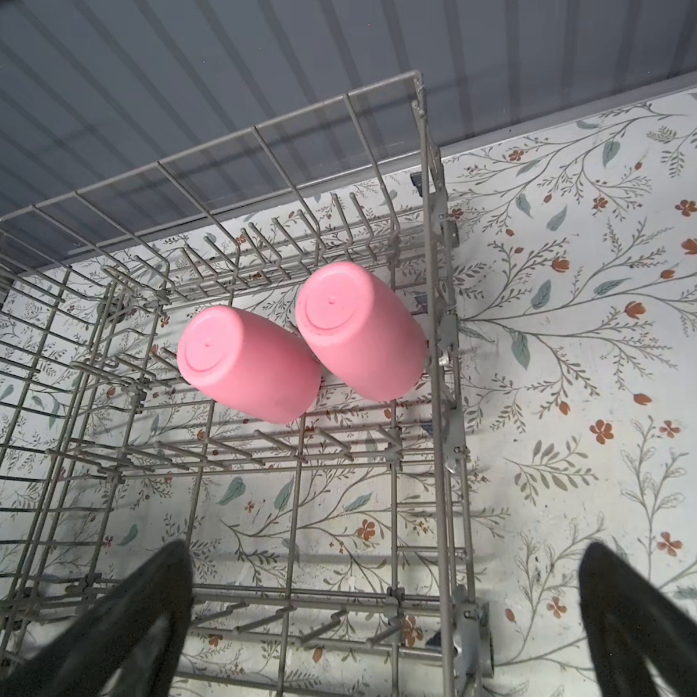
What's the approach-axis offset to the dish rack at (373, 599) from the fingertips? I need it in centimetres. 13.2 cm.
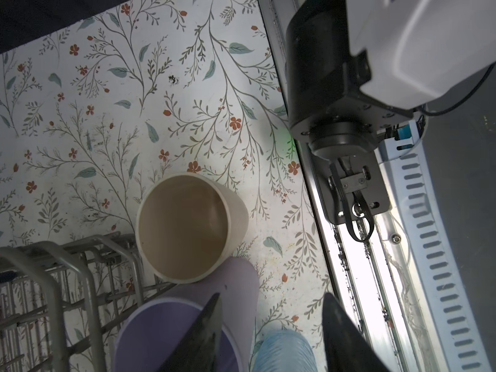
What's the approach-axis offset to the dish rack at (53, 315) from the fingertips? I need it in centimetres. 1.0 cm.
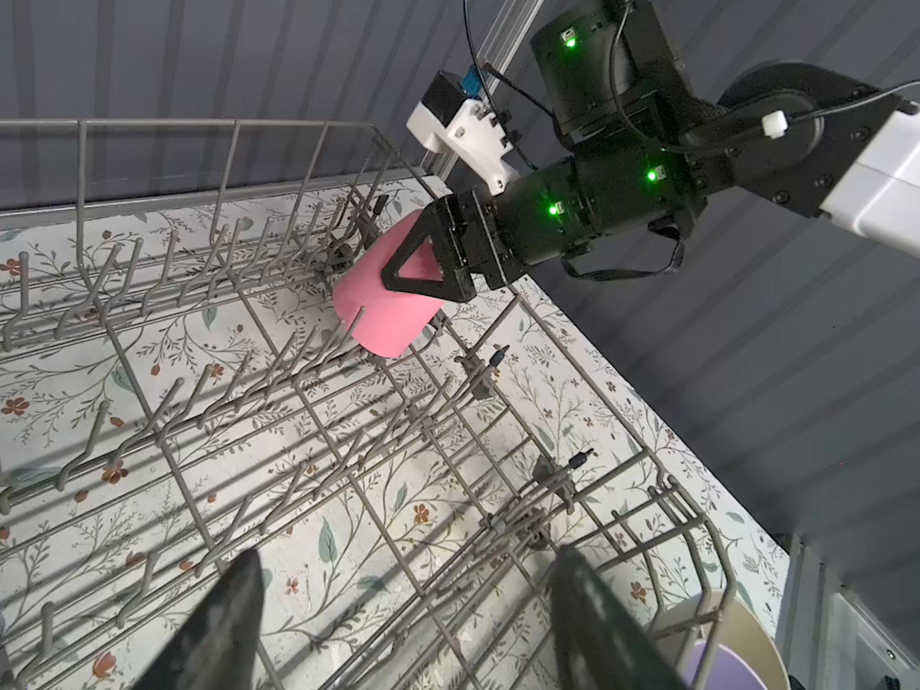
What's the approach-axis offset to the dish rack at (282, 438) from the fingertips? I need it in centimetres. 26.2 cm.
